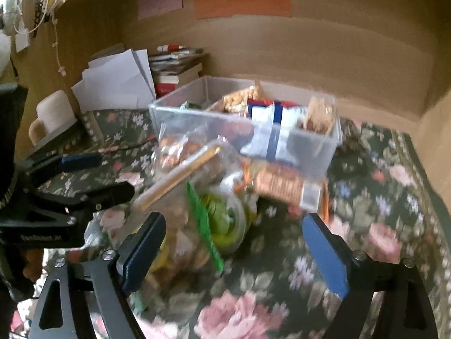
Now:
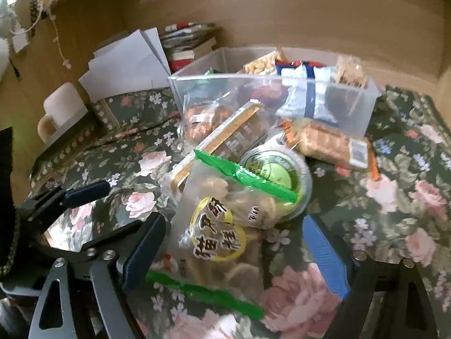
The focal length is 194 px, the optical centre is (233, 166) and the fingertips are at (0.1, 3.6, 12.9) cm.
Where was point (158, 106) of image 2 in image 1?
[139, 128]
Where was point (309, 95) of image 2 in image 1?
[272, 138]
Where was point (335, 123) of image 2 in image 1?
[296, 164]
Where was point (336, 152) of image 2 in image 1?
[287, 195]
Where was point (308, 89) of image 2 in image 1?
[272, 133]
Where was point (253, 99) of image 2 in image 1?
[221, 135]
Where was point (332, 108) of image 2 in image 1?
[295, 150]
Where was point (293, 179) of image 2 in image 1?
[233, 222]
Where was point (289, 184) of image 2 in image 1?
[230, 225]
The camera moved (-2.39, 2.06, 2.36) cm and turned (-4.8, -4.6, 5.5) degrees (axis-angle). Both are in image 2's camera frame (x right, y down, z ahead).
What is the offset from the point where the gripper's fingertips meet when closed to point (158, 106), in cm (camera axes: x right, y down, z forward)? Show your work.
Same point in image 1: (139, 128)
Lens distortion: too large to triangulate
Estimated depth ≈ 30.8 cm
Right of the camera ≈ -13.1 cm
Down from the camera ≈ -10.3 cm
From the fingertips = (right, down, depth) - fingertips = (-13.1, -10.3, 30.8) - (0.1, 3.6, 12.9) = (-13.2, -13.9, 17.9) cm
Between the fingers? no
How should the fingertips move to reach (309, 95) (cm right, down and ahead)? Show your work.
Same point in image 1: (272, 138)
Lens distortion: too large to triangulate
Estimated depth ≈ 18.0 cm
Right of the camera ≈ 7.8 cm
Down from the camera ≈ -7.3 cm
From the fingertips = (right, down, depth) - fingertips = (7.8, -7.3, 18.0) - (0.1, 3.6, 12.9) = (7.7, -10.9, 5.1) cm
Between the fingers? no
